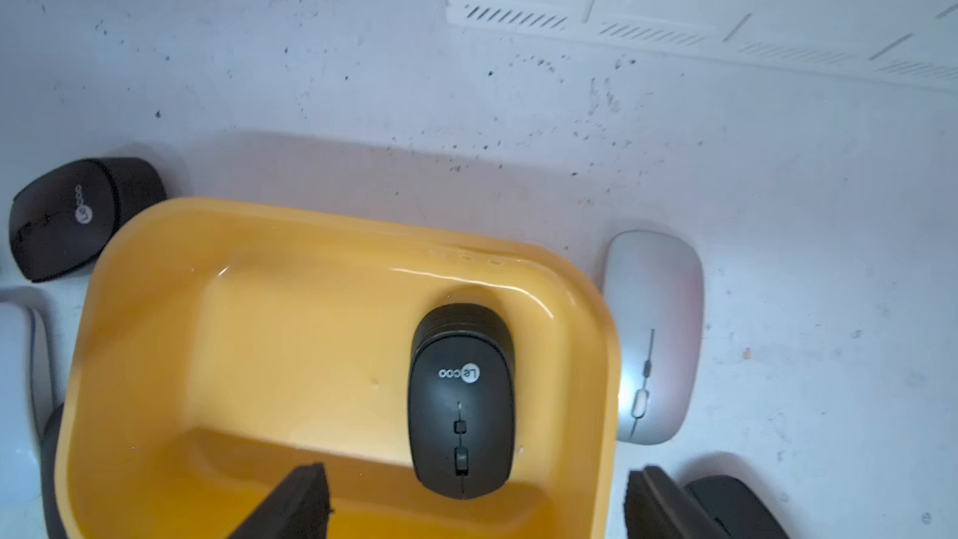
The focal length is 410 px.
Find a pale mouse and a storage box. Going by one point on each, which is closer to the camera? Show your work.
Pale mouse: at (653, 337), depth ~ 21.8 cm
Storage box: at (238, 331), depth ~ 24.7 cm
Comparison: 21.8 < 24.7
Closer: pale mouse
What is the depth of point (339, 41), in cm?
26.0
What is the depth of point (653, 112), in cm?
25.1
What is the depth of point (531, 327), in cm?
24.1
